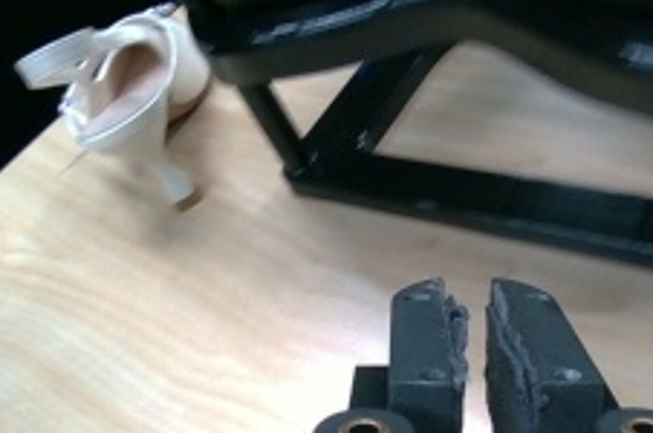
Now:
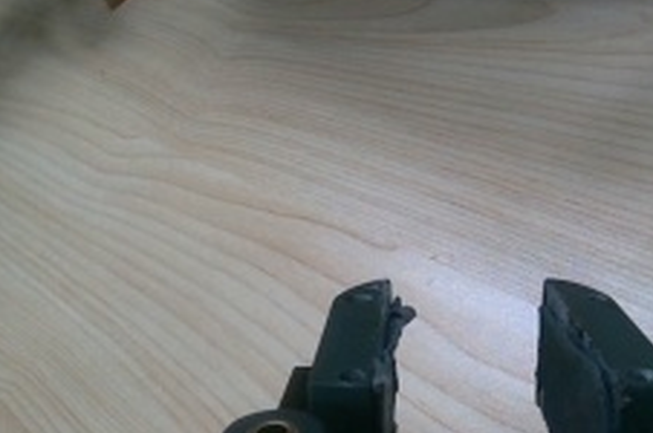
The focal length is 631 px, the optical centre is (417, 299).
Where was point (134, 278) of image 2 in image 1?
out of view
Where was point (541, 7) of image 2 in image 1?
[616, 299]
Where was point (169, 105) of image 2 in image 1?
[250, 326]
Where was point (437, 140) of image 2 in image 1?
hidden
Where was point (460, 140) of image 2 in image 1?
hidden
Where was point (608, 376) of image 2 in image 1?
on the gripper
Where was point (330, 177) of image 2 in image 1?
out of view
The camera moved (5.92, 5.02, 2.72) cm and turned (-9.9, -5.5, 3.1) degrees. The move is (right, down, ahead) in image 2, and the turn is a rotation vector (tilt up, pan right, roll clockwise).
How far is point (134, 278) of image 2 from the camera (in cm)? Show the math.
Same point in image 1: out of view, so can't triangulate
Depth: about 23.9 cm
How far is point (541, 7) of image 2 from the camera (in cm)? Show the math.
Same point in image 1: (616, 299)
Lens distortion: small
With the camera's turn undone = (616, 299) rotated by (9.9, 5.5, -3.1) degrees = (686, 174)
Disparity in y = 174 - 7 = 167 px
Pixels from centre = 174 - 299 = -125 px
Depth = (focal length * move down - pixels from centre * move ahead) / disparity = (631 * 5.02 - (-125) * 2.72) / 167 = (3167.62 - (-340)) / 167 = 3507.62 / 167 = 21.0 cm
